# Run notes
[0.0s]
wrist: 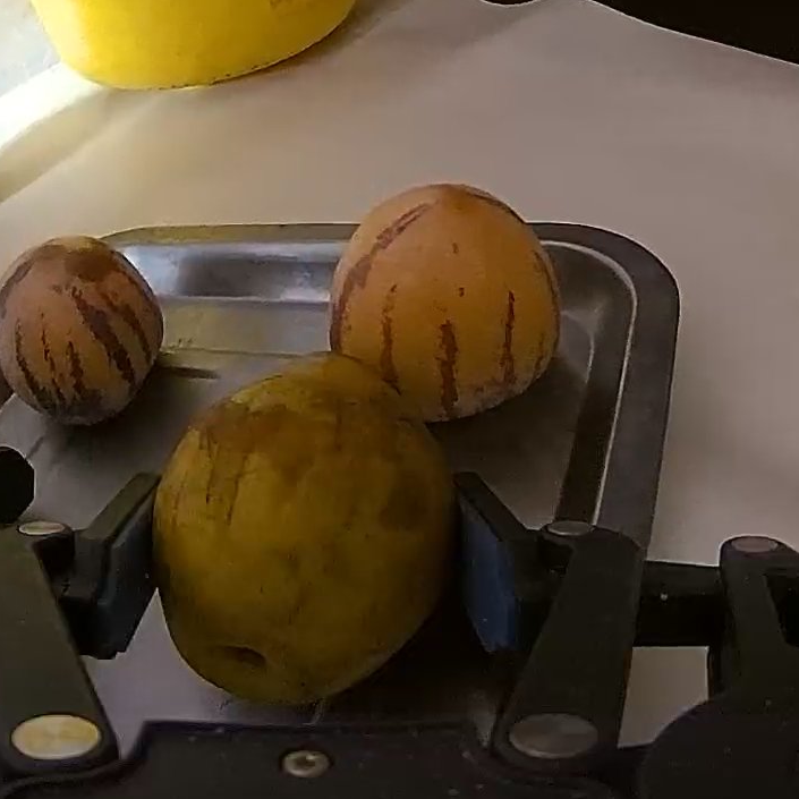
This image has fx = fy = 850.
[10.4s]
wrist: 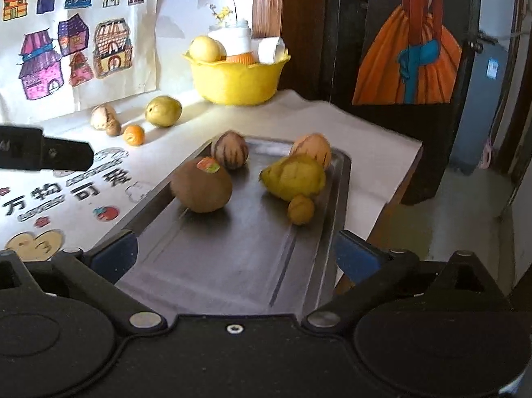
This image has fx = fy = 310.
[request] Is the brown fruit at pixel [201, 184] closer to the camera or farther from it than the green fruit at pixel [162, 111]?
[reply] closer
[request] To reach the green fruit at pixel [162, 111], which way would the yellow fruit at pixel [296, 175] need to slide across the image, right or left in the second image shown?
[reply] left
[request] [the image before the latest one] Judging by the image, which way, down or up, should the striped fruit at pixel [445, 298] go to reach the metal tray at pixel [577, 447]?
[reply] down
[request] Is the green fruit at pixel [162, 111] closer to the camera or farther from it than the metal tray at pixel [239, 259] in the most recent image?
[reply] farther
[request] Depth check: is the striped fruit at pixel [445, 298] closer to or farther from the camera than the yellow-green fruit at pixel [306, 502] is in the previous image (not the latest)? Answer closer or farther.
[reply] farther
